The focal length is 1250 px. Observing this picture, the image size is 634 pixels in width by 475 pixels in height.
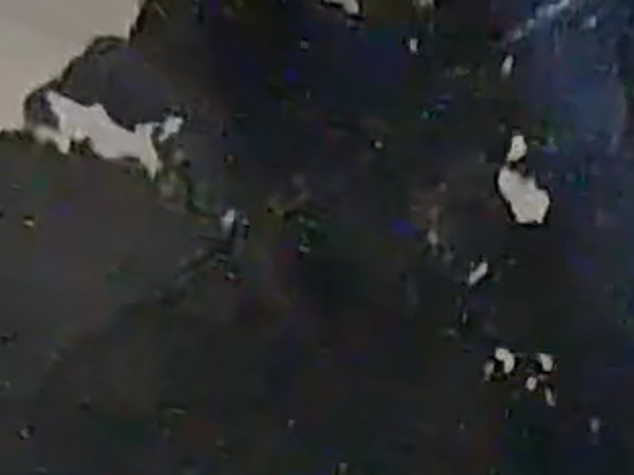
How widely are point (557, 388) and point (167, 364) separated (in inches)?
5.79

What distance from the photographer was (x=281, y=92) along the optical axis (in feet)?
1.688

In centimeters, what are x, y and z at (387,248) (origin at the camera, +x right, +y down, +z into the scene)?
(2.7, 0.4, 48.7)

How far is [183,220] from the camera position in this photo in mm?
506

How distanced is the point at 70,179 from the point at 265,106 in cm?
8.3

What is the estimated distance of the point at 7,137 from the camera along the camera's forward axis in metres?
0.527

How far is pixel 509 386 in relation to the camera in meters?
0.467

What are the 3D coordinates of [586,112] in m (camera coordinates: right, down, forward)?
(0.108, -0.050, 0.493)

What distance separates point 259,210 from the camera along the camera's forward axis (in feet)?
1.646

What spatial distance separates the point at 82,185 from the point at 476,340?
0.170m

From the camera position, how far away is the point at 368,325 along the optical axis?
479mm

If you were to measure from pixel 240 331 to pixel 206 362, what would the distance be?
1.7 cm

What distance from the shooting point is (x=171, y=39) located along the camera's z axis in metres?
0.530

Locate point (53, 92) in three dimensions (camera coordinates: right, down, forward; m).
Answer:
(-0.107, -0.061, 0.530)

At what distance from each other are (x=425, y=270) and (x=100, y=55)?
0.166 m

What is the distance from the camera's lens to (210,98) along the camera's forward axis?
1.707 ft

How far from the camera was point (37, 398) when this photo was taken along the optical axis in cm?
49.1

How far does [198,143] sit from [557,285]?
15.7 centimetres
